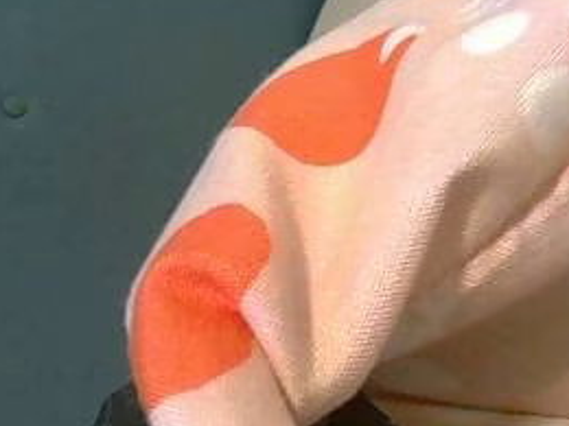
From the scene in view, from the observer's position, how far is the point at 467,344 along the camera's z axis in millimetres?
97

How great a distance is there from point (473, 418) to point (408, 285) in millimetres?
36

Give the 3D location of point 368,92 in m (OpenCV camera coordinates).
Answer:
(0.008, -0.012, 0.093)

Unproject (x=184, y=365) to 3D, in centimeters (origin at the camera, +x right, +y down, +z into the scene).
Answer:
(-0.8, 1.2, 7.0)

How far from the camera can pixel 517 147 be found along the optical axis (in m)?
0.081

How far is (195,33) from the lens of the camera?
94.4 cm

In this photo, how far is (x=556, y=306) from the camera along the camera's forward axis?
0.312 feet

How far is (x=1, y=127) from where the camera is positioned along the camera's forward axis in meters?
0.771

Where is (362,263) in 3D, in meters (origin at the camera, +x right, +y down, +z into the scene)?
(0.007, 0.004, 0.079)

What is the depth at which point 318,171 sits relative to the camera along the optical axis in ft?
0.287

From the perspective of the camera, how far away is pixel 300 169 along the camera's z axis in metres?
0.088

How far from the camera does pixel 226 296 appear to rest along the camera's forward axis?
7.5 cm

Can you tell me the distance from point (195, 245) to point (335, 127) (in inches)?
0.81

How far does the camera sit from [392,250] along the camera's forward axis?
0.258ft
